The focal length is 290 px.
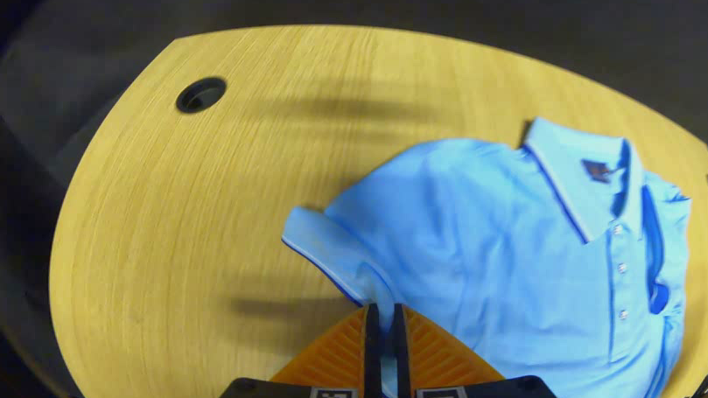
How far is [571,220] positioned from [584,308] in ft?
0.260

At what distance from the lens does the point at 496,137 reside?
21.0cm

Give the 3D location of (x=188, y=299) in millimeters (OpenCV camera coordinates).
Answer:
(-112, 75, 152)

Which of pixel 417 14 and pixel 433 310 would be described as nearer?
pixel 433 310

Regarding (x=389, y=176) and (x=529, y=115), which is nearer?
(x=389, y=176)

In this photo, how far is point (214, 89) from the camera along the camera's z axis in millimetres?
232

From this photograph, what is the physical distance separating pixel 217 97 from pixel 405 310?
0.253m

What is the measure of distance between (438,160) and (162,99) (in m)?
0.282

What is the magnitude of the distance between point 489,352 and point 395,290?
2.97 inches

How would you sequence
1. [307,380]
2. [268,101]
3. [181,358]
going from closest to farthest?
1. [307,380]
2. [181,358]
3. [268,101]

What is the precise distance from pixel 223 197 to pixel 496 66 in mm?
309

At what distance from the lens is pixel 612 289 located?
5.57 inches

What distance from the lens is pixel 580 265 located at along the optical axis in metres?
0.152

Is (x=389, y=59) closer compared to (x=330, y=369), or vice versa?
(x=330, y=369)

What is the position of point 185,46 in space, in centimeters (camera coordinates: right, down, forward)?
(-23.0, -22.5, 26.7)

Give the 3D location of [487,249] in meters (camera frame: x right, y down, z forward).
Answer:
(0.084, 0.037, 0.161)

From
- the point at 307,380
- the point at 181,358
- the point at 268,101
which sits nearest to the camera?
the point at 307,380

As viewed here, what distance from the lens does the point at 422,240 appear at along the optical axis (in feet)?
0.536

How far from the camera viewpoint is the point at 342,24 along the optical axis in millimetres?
269

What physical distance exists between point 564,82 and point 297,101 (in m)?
0.322

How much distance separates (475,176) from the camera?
0.180 meters

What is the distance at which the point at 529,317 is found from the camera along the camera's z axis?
138mm

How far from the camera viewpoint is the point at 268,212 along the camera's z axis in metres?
0.179
